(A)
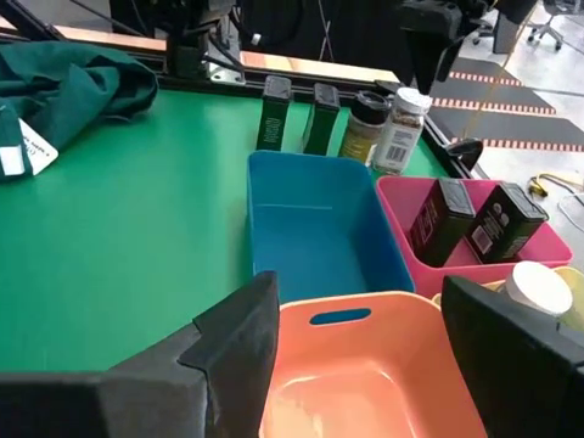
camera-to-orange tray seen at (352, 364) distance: 13 in.
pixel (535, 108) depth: 132 in.
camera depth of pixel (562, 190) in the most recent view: 95 in.
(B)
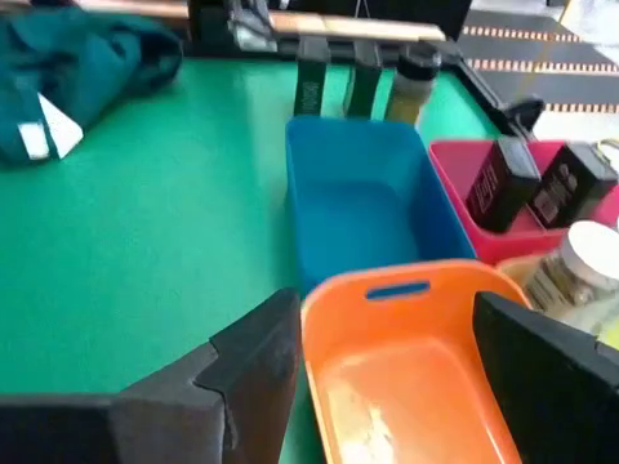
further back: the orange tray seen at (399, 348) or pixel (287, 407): The orange tray seen at (399, 348).
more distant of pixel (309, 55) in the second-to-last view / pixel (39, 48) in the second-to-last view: Pixel (309, 55) in the second-to-last view.
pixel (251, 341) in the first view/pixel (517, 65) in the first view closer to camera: Pixel (251, 341) in the first view.
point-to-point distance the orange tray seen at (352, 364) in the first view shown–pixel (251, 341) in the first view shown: 10 in.
